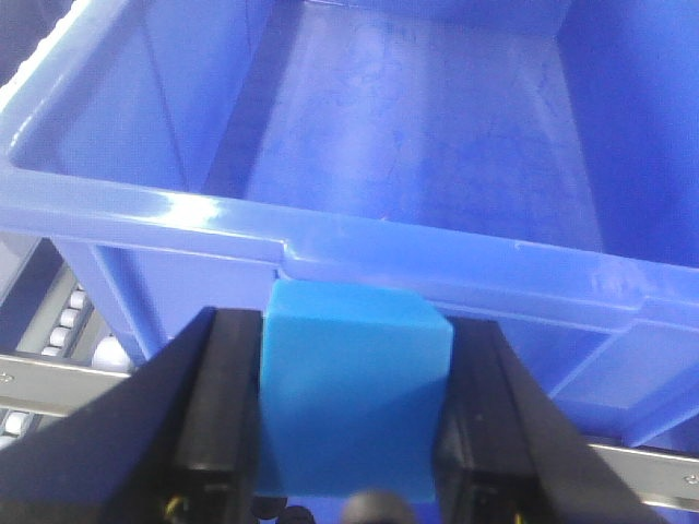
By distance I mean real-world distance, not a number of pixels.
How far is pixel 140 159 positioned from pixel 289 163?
157 millimetres

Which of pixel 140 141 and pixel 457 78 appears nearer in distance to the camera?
pixel 140 141

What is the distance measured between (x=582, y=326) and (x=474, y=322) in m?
0.095

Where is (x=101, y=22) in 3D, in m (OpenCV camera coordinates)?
(-0.109, -0.100, 0.252)

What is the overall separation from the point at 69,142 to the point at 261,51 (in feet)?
1.086

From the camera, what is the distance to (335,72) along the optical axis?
0.517 metres

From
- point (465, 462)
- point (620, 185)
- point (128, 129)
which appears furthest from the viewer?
point (620, 185)

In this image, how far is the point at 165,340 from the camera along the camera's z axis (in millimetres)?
279

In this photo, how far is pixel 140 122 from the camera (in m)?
0.291

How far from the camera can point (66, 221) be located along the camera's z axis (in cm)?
18.7

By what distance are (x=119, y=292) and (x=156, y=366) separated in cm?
15.1

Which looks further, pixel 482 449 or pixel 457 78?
pixel 457 78

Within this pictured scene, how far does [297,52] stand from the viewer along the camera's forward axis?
531mm

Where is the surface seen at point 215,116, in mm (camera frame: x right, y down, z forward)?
(-94, -95, 422)

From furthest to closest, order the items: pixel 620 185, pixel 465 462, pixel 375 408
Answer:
pixel 620 185
pixel 375 408
pixel 465 462

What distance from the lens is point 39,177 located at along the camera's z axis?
19.2cm

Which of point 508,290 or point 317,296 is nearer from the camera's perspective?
point 317,296

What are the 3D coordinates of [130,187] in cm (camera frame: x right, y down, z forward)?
(-7.4, -1.8, 19.4)

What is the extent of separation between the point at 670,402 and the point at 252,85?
39.5 cm

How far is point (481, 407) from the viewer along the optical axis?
0.283 ft

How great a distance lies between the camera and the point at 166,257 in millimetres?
211

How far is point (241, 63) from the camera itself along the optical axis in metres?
0.484

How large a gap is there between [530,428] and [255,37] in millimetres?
500
